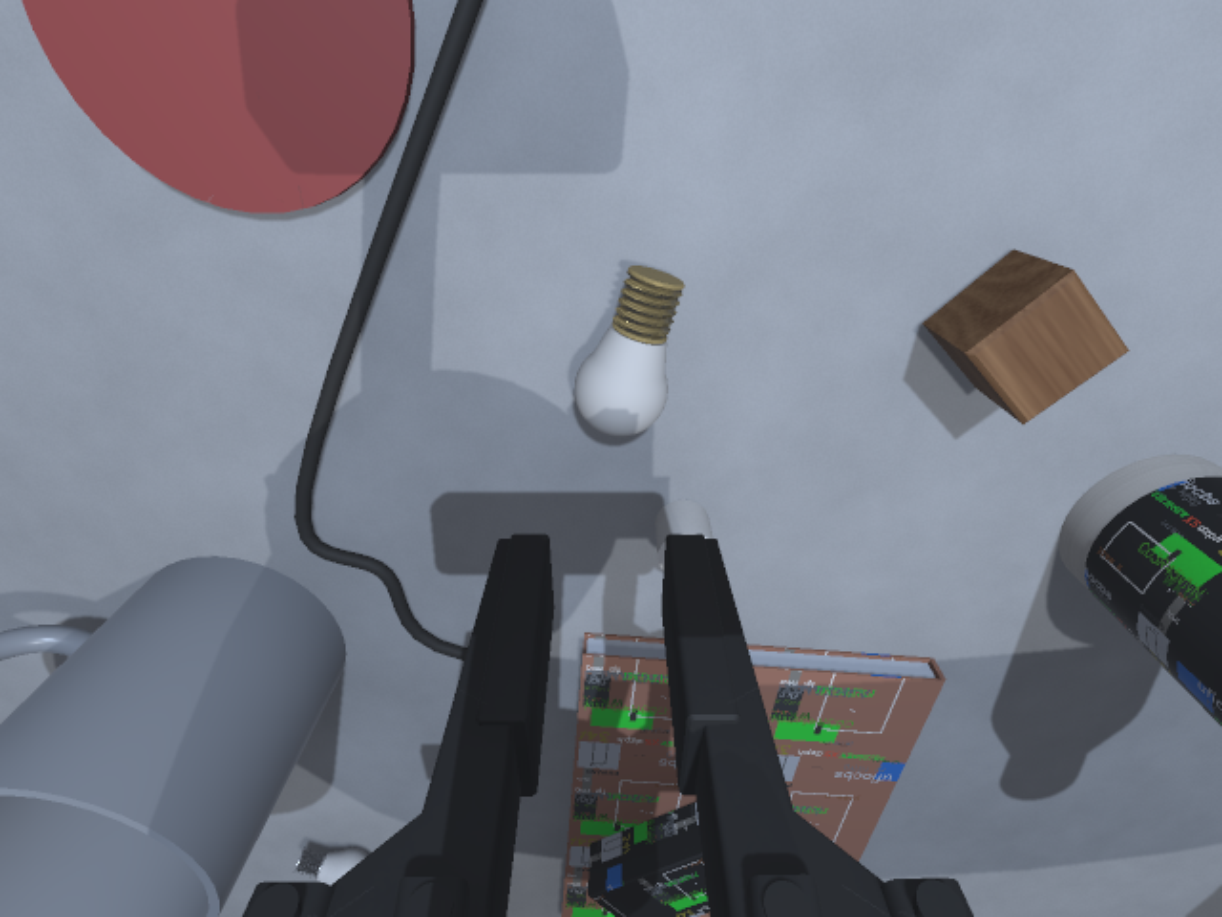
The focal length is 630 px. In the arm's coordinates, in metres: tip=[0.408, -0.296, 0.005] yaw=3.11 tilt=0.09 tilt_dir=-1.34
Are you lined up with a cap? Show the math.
Cap: at (680, 522)
Going straight down, the gripper lands at: (613, 414)
Gap right in the picture ≈ 0.022 m
Gap up in the picture ≈ -0.045 m
Picture right, in the arm's axes = (cos(yaw), sin(yaw)) = (cos(3.11), sin(3.11)) = (-1.000, 0.032)
Picture up, in the arm's axes = (-sin(yaw), cos(yaw)) = (-0.032, -1.000)
Move = gap right × picture right + gap up × picture up = 0.022 × (-1.000, 0.032) + (-0.045) × (-0.032, -1.000) = (-0.021, 0.046) m
Target = tip + move = (0.408, -0.296) + (-0.021, 0.046) = (0.387, -0.250) m
Distance to move = √((-0.021)² + 0.046²) = 0.051 m
Lined up (within 0.02 m)? 0.051 ≥ 0.02, so no
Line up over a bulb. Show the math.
Bulb: at (631, 358)
Going straight down, the gripper lands at: (613, 414)
Gap right in the picture ≈ 0.005 m
Gap up in the picture ≈ 0.015 m
Picture right, in the arm's axes = (cos(yaw), sin(yaw)) = (cos(3.11), sin(3.11)) = (-1.000, 0.032)
Picture up, in the arm's axes = (-sin(yaw), cos(yaw)) = (-0.032, -1.000)
Move = gap right × picture right + gap up × picture up = 0.005 × (-1.000, 0.032) + 0.015 × (-0.032, -1.000) = (-0.005, -0.015) m
Target = tip + move = (0.408, -0.296) + (-0.005, -0.015) = (0.403, -0.311) m
Distance to move = √((-0.005)² + (-0.015)²) = 0.016 m
Lined up before the move (within 0.02 m)? 0.016 < 0.02, so yes
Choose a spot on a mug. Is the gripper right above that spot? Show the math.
Mug: at (159, 742)
Going straight down, the gripper lands at: (613, 414)
Gap right in the picture ≈ -0.127 m
Gap up in the picture ≈ -0.082 m
Picture right, in the arm's axes = (cos(yaw), sin(yaw)) = (cos(3.11), sin(3.11)) = (-1.000, 0.032)
Picture up, in the arm's axes = (-sin(yaw), cos(yaw)) = (-0.032, -1.000)
Move = gap right × picture right + gap up × picture up = -0.127 × (-1.000, 0.032) + (-0.082) × (-0.032, -1.000) = (0.130, 0.078) m
Target = tip + move = (0.408, -0.296) + (0.130, 0.078) = (0.538, -0.218) m
Distance to move = √(0.130² + 0.078²) = 0.152 m
Lined up (within 0.02 m)? 0.152 ≥ 0.02, so no
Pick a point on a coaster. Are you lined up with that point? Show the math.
Coaster: at (239, 90)
Going straight down, the gripper lands at: (613, 414)
Gap right in the picture ≈ -0.098 m
Gap up in the picture ≈ 0.079 m
Picture right, in the arm's axes = (cos(yaw), sin(yaw)) = (cos(3.11), sin(3.11)) = (-1.000, 0.032)
Picture up, in the arm's axes = (-sin(yaw), cos(yaw)) = (-0.032, -1.000)
Move = gap right × picture right + gap up × picture up = -0.098 × (-1.000, 0.032) + 0.079 × (-0.032, -1.000) = (0.095, -0.082) m
Target = tip + move = (0.408, -0.296) + (0.095, -0.082) = (0.503, -0.378) m
Distance to move = √(0.095² + (-0.082)²) = 0.125 m
Lined up (within 0.02 m)? 0.125 ≥ 0.02, so no
